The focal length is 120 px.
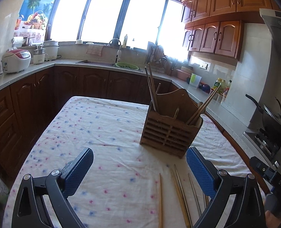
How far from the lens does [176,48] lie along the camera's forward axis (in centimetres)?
173.3

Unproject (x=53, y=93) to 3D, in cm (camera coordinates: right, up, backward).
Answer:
(-108.8, 26.5, -118.3)

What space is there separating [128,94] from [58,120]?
1.058 meters

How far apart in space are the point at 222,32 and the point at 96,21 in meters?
1.834

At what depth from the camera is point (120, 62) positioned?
1.608m

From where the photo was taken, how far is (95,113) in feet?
1.441

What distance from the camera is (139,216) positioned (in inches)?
6.35

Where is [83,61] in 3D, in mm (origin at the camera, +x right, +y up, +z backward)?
(-759, 711, -1359)

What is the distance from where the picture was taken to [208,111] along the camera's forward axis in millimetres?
679

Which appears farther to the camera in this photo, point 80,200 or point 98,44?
point 98,44

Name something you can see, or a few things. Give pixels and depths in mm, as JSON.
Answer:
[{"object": "slatted wooden utensil holder", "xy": [170, 131], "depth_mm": 306}]

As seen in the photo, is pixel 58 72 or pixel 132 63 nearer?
pixel 58 72

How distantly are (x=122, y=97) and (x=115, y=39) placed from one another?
88.6 cm

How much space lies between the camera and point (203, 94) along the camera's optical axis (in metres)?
1.091

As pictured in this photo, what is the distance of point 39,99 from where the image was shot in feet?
2.877

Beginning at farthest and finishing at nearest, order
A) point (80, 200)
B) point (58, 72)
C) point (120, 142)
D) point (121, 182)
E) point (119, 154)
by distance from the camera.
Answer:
point (58, 72), point (120, 142), point (119, 154), point (121, 182), point (80, 200)

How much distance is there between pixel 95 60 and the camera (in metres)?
1.552

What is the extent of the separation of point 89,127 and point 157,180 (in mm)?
256
